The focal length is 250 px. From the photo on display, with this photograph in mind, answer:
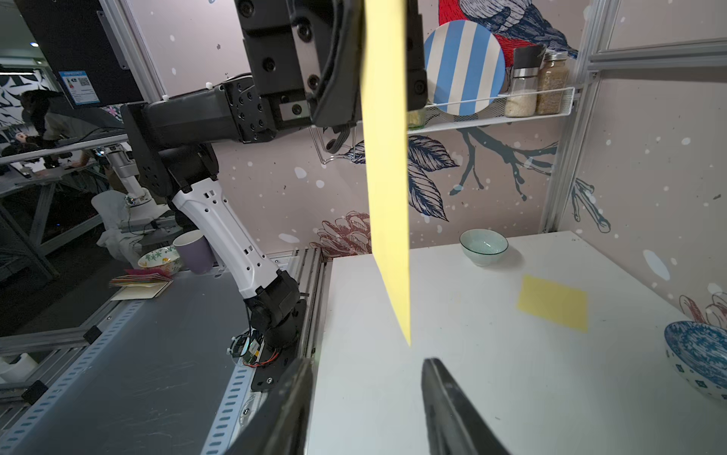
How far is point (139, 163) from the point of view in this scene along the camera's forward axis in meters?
0.351

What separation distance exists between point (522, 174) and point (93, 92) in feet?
3.776

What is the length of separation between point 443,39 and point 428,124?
0.181m

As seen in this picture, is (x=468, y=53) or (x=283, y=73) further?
(x=468, y=53)

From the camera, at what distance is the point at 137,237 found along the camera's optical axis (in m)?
1.212

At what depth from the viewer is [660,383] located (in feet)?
1.292

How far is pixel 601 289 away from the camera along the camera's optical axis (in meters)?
0.557

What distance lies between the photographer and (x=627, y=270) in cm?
59.9

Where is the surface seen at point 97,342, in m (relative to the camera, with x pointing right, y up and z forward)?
(-0.613, -0.249, 0.582)

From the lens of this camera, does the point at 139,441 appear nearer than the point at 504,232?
Yes

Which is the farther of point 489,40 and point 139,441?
point 489,40

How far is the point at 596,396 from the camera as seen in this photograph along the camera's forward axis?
1.275 feet

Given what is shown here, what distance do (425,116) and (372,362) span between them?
48.7 centimetres

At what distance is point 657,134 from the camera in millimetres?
516

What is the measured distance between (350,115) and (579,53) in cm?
78.2

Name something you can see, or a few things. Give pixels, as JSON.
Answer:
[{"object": "paper", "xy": [387, 157]}, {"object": "pale bowl", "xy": [484, 245]}]

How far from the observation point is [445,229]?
2.681 ft

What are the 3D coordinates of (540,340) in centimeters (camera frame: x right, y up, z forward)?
(32.7, -20.0, 47.5)
